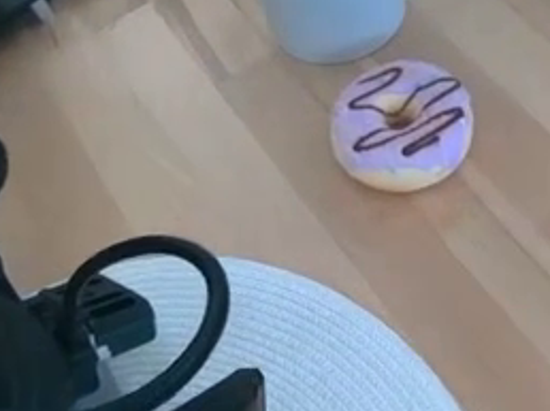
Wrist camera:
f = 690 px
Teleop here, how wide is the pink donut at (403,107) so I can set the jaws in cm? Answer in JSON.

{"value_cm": 7.9}

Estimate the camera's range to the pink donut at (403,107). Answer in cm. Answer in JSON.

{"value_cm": 39.7}

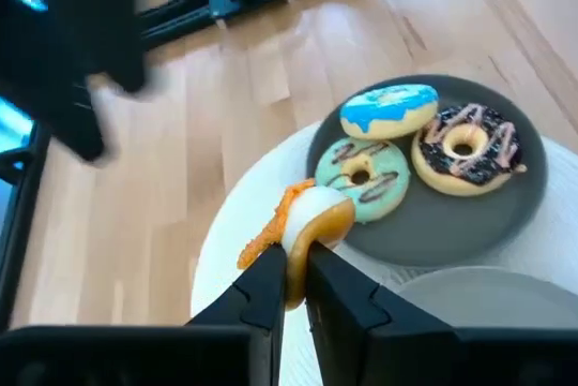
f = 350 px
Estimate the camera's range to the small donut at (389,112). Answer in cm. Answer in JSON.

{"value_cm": 28.2}

